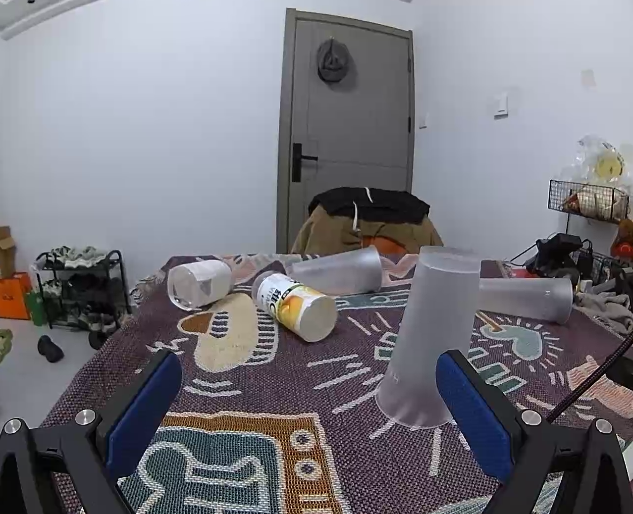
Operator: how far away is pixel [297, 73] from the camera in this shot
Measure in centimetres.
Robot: approx. 162.1 centimetres
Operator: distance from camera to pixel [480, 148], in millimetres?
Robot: approx. 1255 millimetres
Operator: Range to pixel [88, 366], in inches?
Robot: approx. 8.5 inches
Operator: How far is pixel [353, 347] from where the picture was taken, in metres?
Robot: approx. 0.370 metres
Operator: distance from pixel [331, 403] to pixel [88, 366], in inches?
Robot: approx. 9.3 inches
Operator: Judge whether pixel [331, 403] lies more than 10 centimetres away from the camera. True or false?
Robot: true
